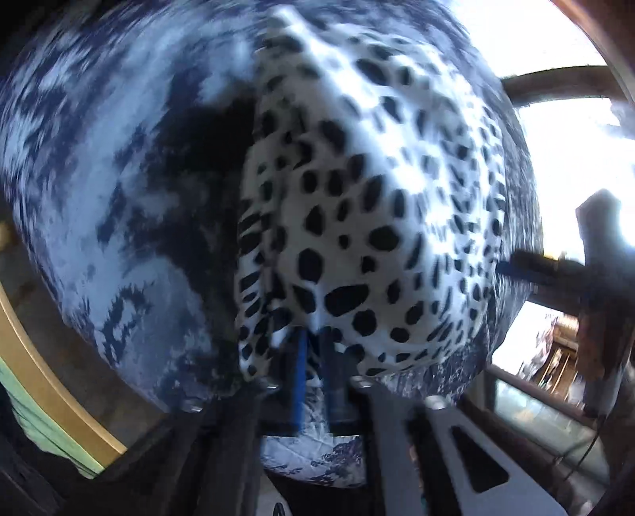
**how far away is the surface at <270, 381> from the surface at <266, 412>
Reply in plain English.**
0.013 m or so.

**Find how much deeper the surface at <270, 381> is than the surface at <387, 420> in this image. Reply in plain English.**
0.020 m behind.

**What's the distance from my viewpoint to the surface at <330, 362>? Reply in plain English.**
The camera is 0.088 m from the surface at <330, 362>.

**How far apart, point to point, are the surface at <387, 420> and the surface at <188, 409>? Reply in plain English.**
About 0.053 m apart.

